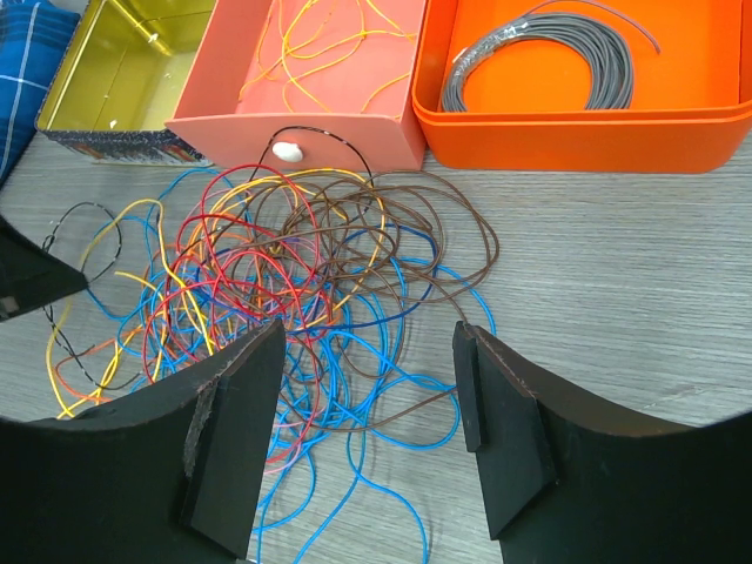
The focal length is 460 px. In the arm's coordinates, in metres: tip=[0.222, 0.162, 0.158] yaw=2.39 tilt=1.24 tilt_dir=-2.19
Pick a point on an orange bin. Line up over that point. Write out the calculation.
Orange bin: at (687, 120)
Going straight down, the gripper lands at: (458, 387)
Gap right in the picture ≈ 0.132 m
Gap up in the picture ≈ 0.119 m
Picture right, in the arm's axes = (cos(yaw), sin(yaw)) = (cos(2.39), sin(2.39)) = (-0.731, 0.683)
Picture up, in the arm's axes = (-sin(yaw), cos(yaw)) = (-0.683, -0.731)
Move = gap right × picture right + gap up × picture up = 0.132 × (-0.731, 0.683) + 0.119 × (-0.683, -0.731) = (-0.178, 0.003) m
New position = tip + move = (0.222, 0.162) + (-0.178, 0.003) = (0.044, 0.165) m
Distance to move = √((-0.178)² + 0.003²) = 0.178 m
Lined up before the move (within 0.02 m)? 0.178 ≥ 0.02, so no
